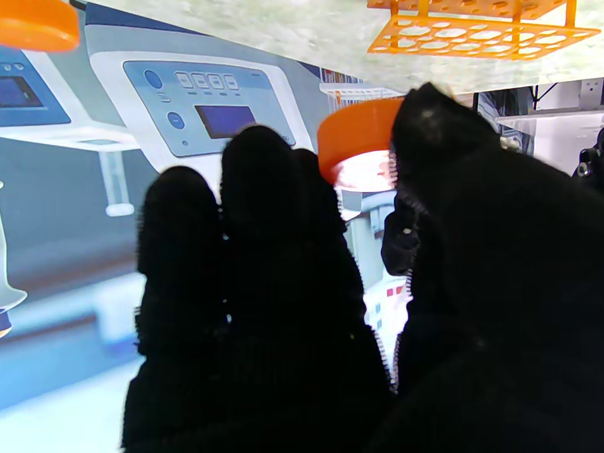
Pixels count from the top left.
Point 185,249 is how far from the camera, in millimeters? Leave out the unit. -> 91
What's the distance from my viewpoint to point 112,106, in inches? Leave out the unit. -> 21.8
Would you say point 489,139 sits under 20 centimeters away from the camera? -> Yep
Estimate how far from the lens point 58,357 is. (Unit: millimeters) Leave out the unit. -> 514
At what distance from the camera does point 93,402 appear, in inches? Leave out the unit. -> 21.4
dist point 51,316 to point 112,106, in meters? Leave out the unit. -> 0.314
